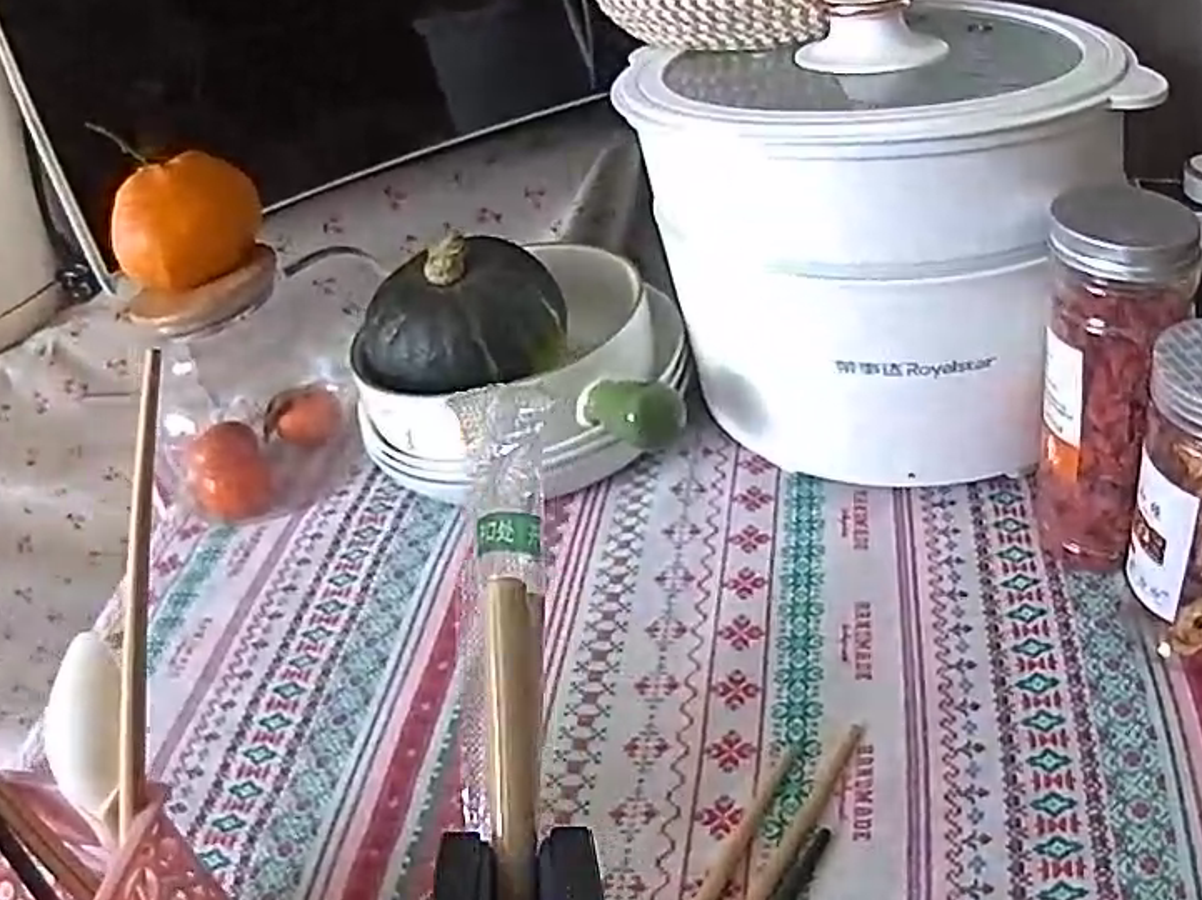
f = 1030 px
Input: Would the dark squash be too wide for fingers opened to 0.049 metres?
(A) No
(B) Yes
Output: B
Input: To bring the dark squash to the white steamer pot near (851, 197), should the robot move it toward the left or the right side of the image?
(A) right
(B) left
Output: A
